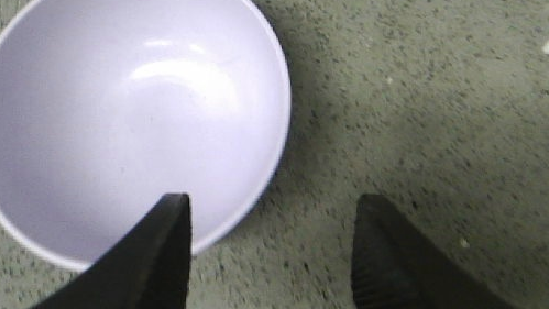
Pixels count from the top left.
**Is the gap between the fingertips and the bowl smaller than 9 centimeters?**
No

